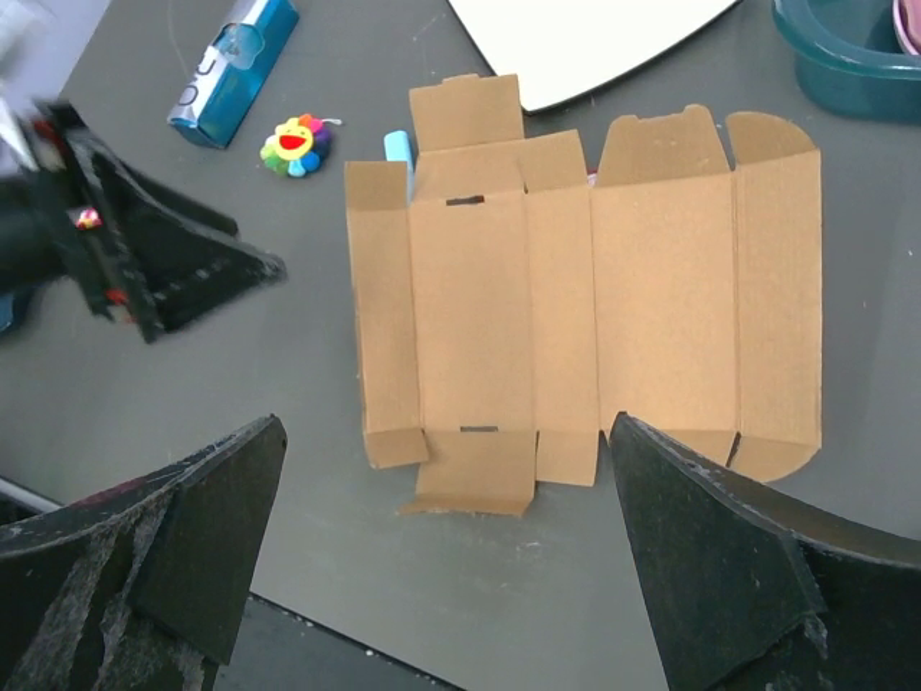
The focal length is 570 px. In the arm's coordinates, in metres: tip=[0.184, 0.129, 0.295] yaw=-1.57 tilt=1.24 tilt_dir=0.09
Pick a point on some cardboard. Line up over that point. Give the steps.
Cardboard: pixel (536, 303)
Spot straight below the gripper: (554, 512)
Gap right in the image ≈ -0.001 m
Gap up in the image ≈ 0.147 m
Image right, in the arm's axes = (cos(yaw), sin(yaw)) = (cos(-1.57), sin(-1.57)) = (0.001, -1.000)
Image up, in the arm's axes = (-sin(yaw), cos(yaw)) = (1.000, 0.001)
Move = gap right * image right + gap up * image up = -0.001 * (0.001, -1.000) + 0.147 * (1.000, 0.001) = (0.147, 0.001) m
Target = tip + move = (0.184, 0.129) + (0.147, 0.001) = (0.331, 0.130) m
Length of the move = sqrt(0.147^2 + 0.001^2) = 0.147 m
Lined up to begin with (within 0.02 m)? 0.147 >= 0.02, so no
